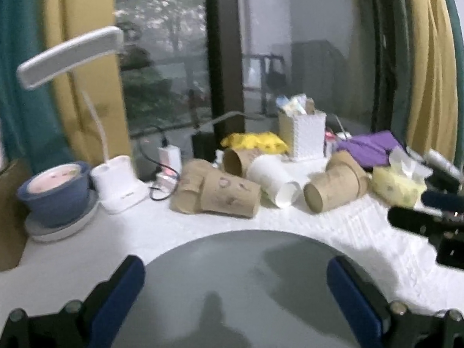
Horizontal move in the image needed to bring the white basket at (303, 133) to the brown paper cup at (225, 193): left.
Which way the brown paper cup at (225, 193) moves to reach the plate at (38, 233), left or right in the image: left.
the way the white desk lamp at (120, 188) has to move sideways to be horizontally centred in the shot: right.
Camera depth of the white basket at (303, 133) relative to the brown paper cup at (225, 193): farther.
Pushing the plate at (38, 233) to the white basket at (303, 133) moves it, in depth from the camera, farther
